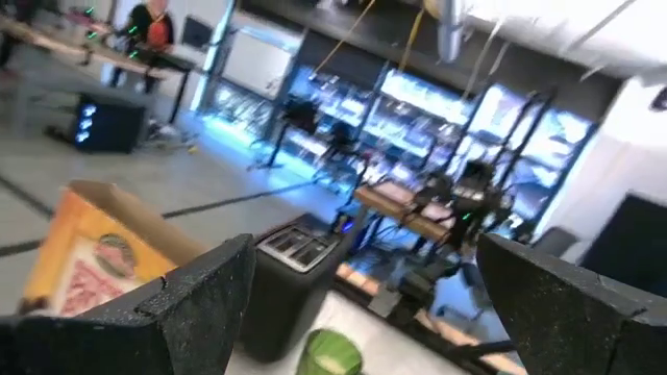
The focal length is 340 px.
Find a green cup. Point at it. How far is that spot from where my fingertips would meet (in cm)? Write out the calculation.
Where the fingertips would meet: at (368, 249), depth ≈ 11.0 cm
Green cup: at (331, 354), depth ≈ 50.2 cm
Forward = object depth − fingertip depth = 50.2 − 11.0 = 39.2 cm
Right of the fingertips ≈ -1.7 cm
Down from the fingertips ≈ 22.6 cm
Total distance = √(forward² + right² + down²) = √(39.2² + (-1.7)² + 22.6²) = 45.3 cm
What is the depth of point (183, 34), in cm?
352.2
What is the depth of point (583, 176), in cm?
360.7
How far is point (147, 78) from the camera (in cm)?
318.5
